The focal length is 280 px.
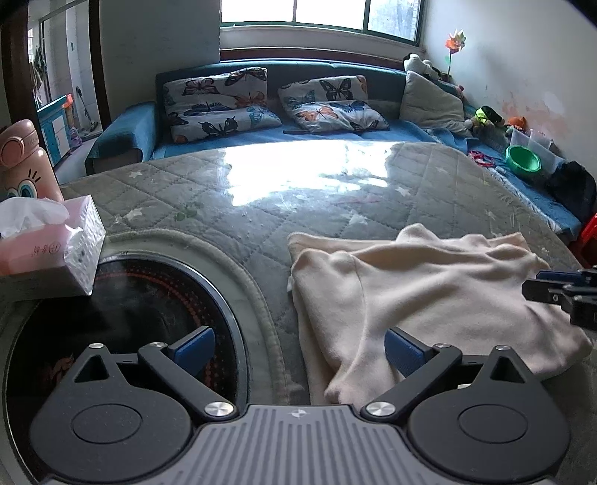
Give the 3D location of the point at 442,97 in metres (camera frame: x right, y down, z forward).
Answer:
(1.052, -1.243, 1.592)

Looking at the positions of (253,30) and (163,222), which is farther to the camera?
(253,30)

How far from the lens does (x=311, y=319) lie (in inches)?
6.49

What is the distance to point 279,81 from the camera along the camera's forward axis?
4.610 ft

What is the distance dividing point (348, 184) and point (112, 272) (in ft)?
0.927

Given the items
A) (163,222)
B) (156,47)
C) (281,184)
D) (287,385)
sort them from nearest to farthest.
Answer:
(287,385)
(163,222)
(281,184)
(156,47)

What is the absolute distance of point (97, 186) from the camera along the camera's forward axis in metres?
0.319

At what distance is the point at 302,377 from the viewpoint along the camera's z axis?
164mm

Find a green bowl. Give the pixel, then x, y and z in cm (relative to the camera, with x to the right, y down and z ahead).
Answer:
(522, 159), at (139.5, -66.2, 123.2)

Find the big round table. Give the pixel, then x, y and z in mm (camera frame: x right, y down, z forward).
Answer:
[335, 194], at (41, -81, 312)

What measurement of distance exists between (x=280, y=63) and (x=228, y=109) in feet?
1.495

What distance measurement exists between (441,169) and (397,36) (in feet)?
8.986

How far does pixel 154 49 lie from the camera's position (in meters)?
1.113

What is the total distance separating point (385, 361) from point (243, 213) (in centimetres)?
20.1

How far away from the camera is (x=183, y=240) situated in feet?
0.809

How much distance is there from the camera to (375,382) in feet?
0.430

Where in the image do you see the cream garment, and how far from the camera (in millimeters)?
(421,294), 183 millimeters

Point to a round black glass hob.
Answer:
(123, 298)

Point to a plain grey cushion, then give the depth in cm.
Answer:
[433,100], 159.5 cm

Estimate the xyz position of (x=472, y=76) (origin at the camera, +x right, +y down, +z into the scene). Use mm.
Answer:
(1487, -1626, 1635)

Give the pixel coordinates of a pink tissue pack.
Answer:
(52,246)

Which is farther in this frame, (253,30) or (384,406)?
(253,30)

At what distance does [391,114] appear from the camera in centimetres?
169.3
